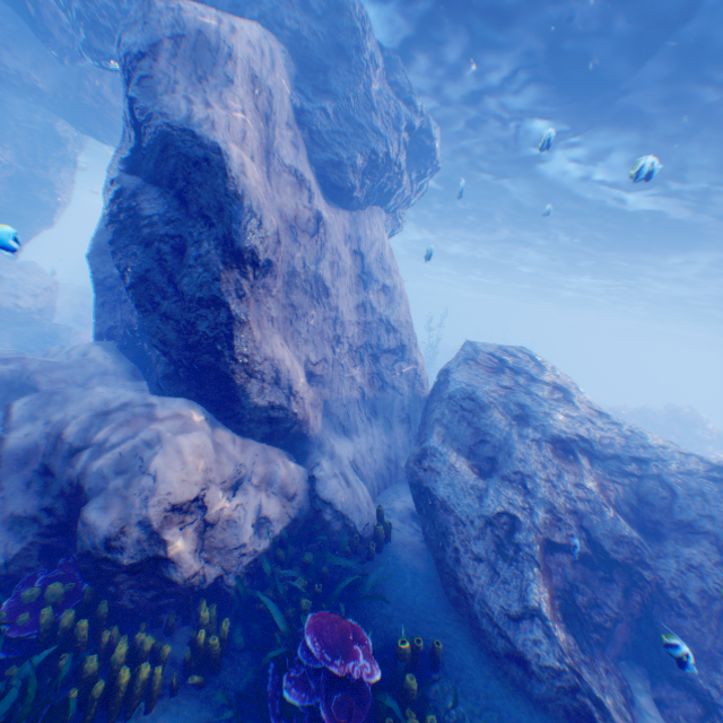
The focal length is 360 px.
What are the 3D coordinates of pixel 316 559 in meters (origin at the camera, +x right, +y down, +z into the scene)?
(-0.72, 3.18, 5.80)

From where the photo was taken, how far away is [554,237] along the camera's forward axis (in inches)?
872

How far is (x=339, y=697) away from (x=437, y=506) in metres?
3.33

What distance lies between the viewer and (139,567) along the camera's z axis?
438 centimetres

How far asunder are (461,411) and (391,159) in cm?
696

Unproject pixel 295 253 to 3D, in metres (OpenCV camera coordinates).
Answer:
(-1.42, -2.31, 7.75)

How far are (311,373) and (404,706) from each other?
19.2ft

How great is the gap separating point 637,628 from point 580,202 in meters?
16.6

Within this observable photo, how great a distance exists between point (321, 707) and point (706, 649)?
20.5ft

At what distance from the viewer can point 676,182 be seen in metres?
13.0

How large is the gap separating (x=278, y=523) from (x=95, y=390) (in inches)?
138

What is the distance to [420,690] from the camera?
4270 millimetres

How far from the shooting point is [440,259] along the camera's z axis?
37.6 meters

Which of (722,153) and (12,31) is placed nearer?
(722,153)

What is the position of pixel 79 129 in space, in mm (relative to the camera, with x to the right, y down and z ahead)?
(-11275, -9287, 14461)

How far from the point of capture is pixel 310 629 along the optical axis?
4242mm

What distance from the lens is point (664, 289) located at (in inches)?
1079

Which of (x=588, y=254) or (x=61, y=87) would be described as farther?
(x=588, y=254)

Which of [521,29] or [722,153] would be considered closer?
[521,29]

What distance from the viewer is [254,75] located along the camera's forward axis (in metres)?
6.90

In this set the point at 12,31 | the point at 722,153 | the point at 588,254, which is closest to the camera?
the point at 722,153

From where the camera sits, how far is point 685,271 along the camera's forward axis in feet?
72.9

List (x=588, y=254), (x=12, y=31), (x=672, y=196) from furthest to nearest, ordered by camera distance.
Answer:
(x=588, y=254), (x=672, y=196), (x=12, y=31)
